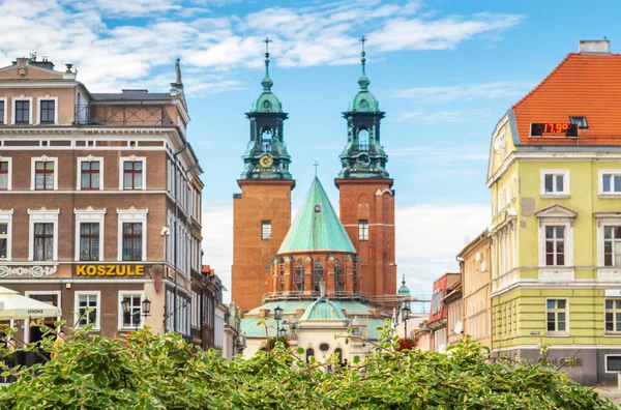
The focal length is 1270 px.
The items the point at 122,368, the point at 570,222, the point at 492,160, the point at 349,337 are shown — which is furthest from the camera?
the point at 492,160

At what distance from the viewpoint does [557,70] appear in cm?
5700

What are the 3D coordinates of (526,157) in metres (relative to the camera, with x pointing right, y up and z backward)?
(9.17, 2.00, -54.03)

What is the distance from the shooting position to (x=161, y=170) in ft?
180

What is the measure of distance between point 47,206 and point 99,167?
2.80m

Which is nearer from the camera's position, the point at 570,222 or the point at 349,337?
the point at 349,337

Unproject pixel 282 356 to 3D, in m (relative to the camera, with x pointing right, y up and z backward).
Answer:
(-0.21, -1.14, -9.60)

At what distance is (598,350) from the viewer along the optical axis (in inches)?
2039

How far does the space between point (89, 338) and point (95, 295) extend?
4555 cm

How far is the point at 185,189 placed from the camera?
214ft

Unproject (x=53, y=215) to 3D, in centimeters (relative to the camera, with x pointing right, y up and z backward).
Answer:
(-1100, -46, -5438)

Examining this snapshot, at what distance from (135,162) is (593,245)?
1983cm

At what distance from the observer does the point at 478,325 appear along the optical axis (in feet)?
226

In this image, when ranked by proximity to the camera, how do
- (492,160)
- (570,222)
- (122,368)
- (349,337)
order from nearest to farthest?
(122,368) → (349,337) → (570,222) → (492,160)

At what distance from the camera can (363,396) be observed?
28.6 ft

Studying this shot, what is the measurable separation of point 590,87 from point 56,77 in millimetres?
23193

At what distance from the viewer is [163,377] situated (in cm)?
855

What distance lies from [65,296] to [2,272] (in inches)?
114

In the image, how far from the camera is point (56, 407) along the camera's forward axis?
24.6 feet

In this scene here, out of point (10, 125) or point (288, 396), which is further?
point (10, 125)

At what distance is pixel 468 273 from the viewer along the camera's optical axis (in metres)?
75.0

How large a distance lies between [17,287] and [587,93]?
26.0m
